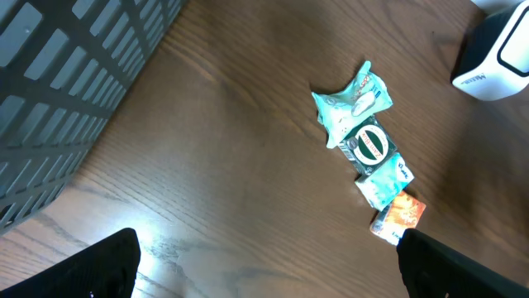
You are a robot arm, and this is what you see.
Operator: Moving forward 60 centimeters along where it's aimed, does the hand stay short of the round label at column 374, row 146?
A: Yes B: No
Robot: B: No
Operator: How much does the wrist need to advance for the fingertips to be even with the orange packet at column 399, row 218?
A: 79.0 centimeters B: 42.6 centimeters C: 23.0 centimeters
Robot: C: 23.0 centimeters
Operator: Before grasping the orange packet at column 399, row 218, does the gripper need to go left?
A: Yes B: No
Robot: B: No
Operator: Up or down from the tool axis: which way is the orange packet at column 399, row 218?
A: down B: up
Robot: A: down
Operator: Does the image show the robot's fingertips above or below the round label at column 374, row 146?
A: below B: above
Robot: A: below
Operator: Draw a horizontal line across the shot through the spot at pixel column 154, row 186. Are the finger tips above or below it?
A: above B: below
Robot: B: below
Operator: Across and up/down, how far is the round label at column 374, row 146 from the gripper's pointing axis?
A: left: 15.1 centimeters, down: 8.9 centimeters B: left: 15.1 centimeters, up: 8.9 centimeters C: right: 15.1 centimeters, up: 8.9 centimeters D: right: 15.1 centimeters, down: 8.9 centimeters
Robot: D: right: 15.1 centimeters, down: 8.9 centimeters
